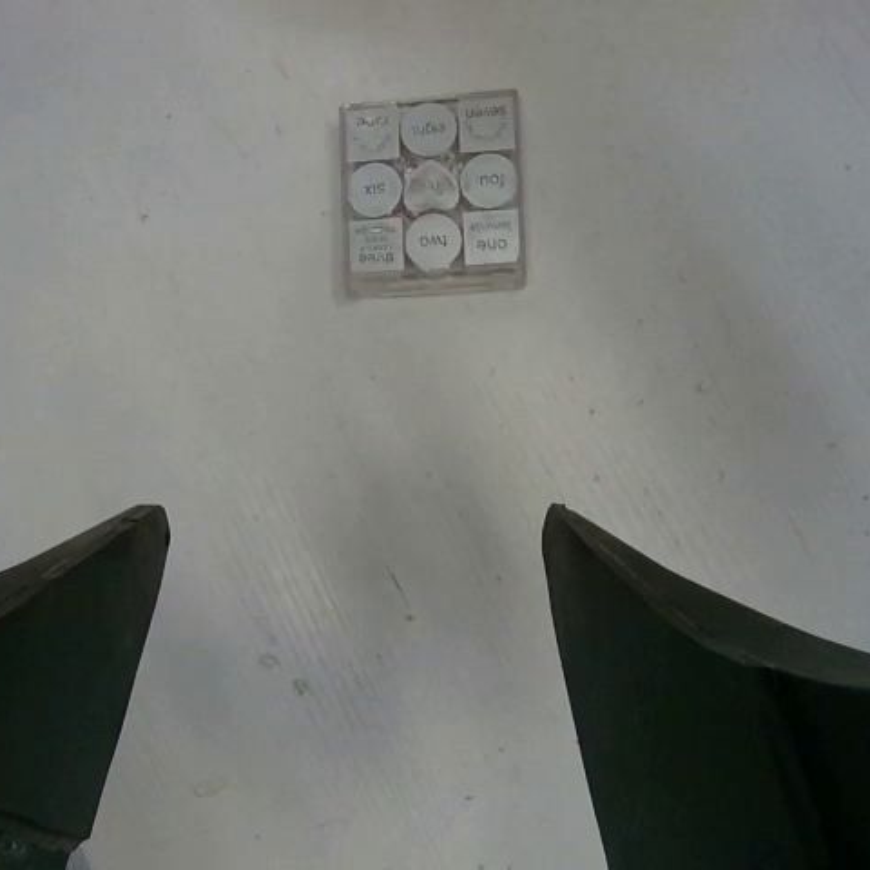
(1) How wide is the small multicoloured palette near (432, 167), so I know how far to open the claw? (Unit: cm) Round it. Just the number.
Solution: 6
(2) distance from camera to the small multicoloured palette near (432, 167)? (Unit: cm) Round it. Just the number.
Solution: 26
